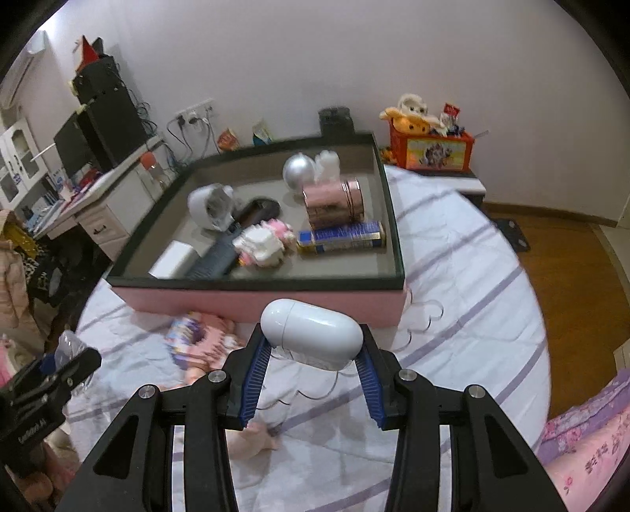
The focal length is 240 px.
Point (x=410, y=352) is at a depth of 6.1 inches.
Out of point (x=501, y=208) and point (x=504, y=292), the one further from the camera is point (x=501, y=208).
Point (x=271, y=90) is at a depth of 32.8 inches.
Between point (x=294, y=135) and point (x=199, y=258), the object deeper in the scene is point (x=294, y=135).
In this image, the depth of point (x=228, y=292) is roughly 6.2 inches.
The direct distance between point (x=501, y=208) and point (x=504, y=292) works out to 57.1 inches.
